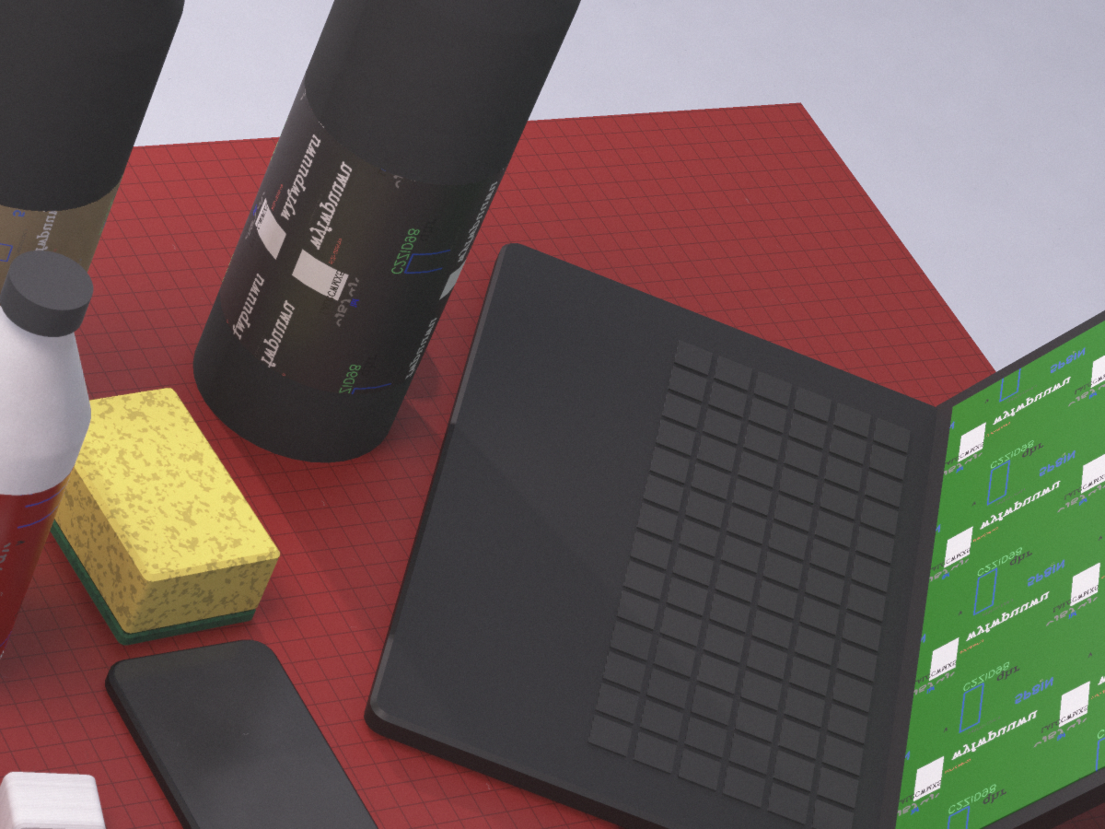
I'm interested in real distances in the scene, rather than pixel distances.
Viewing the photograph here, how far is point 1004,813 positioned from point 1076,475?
0.19m

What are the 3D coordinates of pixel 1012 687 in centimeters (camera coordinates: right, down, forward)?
(18.3, 10.9, 163.4)

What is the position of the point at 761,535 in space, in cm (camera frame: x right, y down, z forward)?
(8.9, 5.1, 173.5)

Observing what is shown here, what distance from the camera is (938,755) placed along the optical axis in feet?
5.37

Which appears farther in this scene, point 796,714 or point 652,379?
point 652,379

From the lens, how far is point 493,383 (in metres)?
1.75

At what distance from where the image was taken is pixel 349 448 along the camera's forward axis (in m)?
1.69

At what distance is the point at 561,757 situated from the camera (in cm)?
159.8

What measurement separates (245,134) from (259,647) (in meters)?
1.33

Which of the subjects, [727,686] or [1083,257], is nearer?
[727,686]

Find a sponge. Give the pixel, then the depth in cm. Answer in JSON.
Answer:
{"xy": [159, 523], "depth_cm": 157.4}

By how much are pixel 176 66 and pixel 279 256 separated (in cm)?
130.7

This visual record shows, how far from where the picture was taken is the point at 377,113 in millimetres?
1575

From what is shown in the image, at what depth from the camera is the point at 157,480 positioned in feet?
5.22

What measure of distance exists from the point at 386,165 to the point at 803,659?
27.8 cm

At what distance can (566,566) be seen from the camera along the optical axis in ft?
5.51

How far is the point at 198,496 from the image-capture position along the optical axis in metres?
1.59
